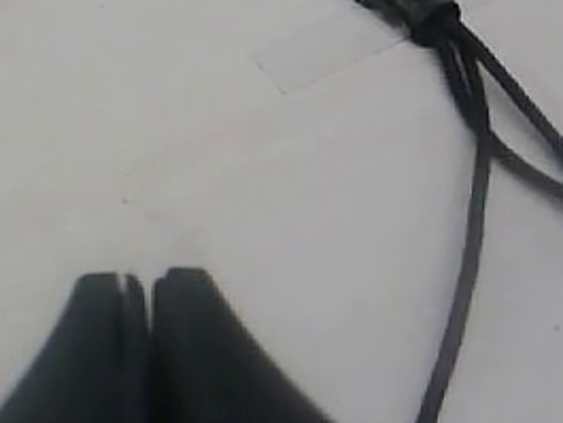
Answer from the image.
Question: How far is the spot at pixel [553, 377] from me, looking through this camera in cm?
Answer: 41.5

Question: Report the depth value at the spot at pixel [364, 185]. [cm]
Answer: 46.1

Question: please estimate depth for the spot at pixel [464, 226]
[cm]
Answer: 45.1

Question: Range to the spot at pixel [35, 20] in cm?
Answer: 51.1

